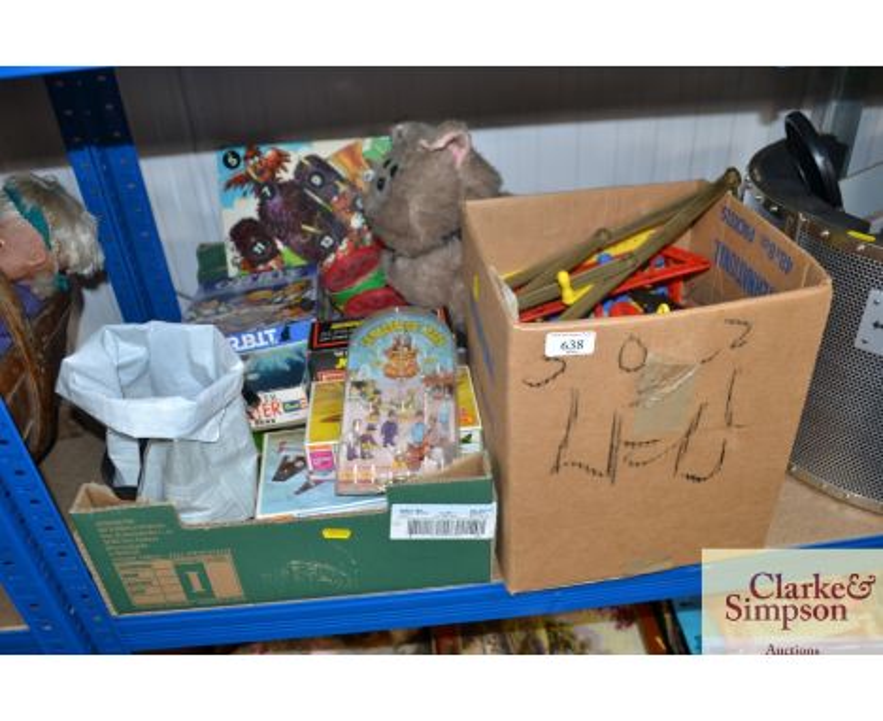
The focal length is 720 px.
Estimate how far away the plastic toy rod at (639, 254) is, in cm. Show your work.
Endpoints: (561, 320), (738, 173)
True span ≈ 27.5 cm
Span in pixels = √((738 − 561)² + (320 − 173)²) = 230 px
Depth = focal length × true span ÷ span in pixels = 720 × 27.5 ÷ 230 = 86.1 cm
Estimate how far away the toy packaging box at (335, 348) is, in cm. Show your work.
Endpoints: (334, 320), (334, 379)
True span ≈ 7.5 cm
Span in pixels = 379 − 320 = 59 px
Depth = focal length × true span ÷ span in pixels = 720 × 7.5 ÷ 59 = 91.5 cm
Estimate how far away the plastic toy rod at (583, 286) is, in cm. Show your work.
Endpoints: (517, 301), (634, 271)
True span ≈ 13.7 cm
Span in pixels = √((634 − 517)² + (301 − 271)²) = 121 px
Depth = focal length × true span ÷ span in pixels = 720 × 13.7 ÷ 121 = 81.5 cm
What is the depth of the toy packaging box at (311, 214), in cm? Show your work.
Endpoints: (216, 154), (383, 153)
True span ≈ 25.3 cm
Span in pixels = √((383 − 216)² + (154 − 153)²) = 167 px
Depth = focal length × true span ÷ span in pixels = 720 × 25.3 ÷ 167 = 109.1 cm
